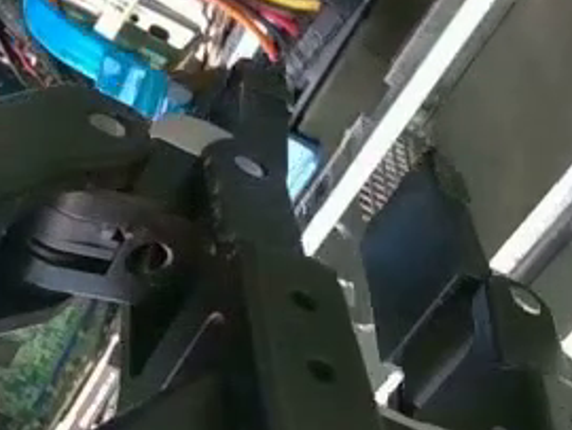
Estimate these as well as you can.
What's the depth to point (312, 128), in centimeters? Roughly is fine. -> 21
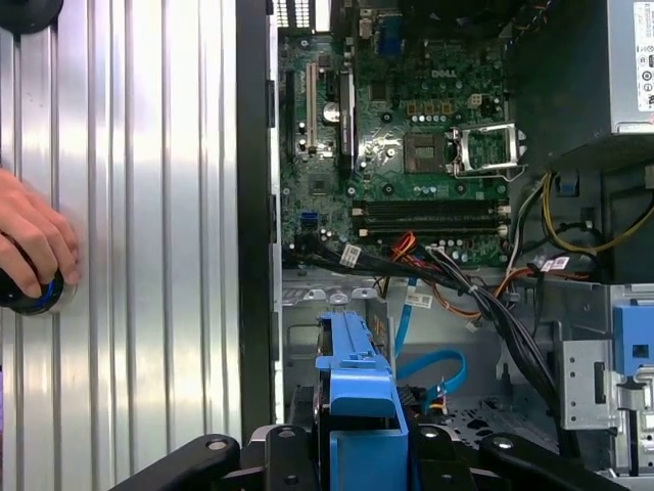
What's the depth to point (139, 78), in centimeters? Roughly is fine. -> 43
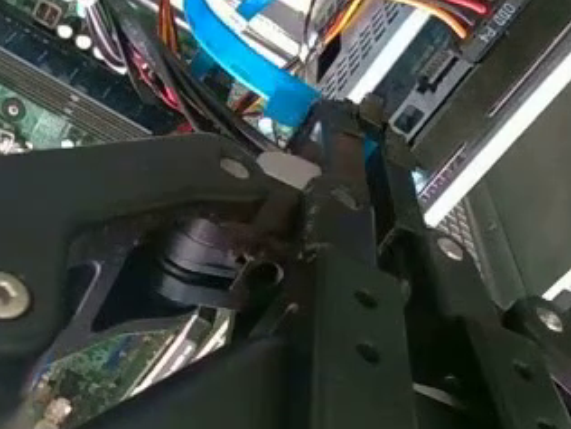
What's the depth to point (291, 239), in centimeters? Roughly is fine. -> 11
